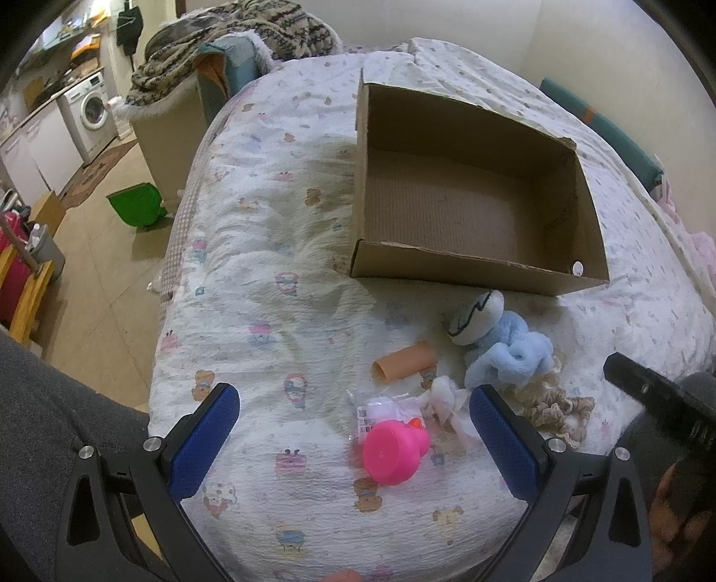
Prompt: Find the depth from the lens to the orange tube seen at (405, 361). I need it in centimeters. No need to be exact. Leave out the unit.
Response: 22

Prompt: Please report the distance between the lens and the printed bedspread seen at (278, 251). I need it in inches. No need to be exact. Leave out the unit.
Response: 11

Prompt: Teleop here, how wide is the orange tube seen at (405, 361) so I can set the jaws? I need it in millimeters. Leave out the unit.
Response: 23

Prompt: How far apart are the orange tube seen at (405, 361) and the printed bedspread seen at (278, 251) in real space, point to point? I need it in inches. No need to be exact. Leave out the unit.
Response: 7

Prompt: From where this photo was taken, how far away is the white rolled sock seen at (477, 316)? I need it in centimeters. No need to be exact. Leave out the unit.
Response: 20

